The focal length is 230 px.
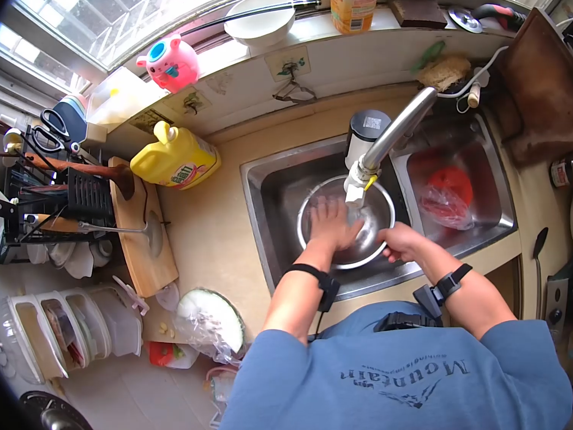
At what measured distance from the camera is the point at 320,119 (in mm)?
556

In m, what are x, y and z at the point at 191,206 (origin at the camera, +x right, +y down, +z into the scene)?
(-0.267, -0.020, 0.617)

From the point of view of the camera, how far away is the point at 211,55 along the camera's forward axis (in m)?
0.338

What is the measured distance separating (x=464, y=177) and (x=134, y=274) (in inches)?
35.57

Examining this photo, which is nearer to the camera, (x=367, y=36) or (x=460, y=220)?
(x=367, y=36)

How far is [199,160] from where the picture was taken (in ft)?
1.669

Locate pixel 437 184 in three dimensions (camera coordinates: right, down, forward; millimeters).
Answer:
(440, -83, 575)

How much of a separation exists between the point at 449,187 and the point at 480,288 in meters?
0.402

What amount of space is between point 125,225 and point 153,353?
66.4 cm

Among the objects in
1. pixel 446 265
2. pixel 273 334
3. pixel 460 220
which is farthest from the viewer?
pixel 460 220

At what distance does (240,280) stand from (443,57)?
72.0 cm

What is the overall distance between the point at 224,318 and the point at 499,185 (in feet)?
2.831

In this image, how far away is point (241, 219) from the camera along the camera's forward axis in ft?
1.922

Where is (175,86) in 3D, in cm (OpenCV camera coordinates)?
(-20.2, -21.8, 33.3)

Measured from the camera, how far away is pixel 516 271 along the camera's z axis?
457 millimetres

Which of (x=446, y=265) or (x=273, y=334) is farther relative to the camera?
(x=446, y=265)

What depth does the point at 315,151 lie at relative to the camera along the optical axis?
0.577 metres

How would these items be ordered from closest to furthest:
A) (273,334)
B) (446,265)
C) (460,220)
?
(273,334), (446,265), (460,220)

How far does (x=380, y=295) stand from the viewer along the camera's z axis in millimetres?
500

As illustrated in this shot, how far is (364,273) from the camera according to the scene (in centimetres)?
58.4

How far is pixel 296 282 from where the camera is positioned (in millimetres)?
368

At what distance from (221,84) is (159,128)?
5.66 inches

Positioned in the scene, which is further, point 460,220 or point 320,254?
point 460,220
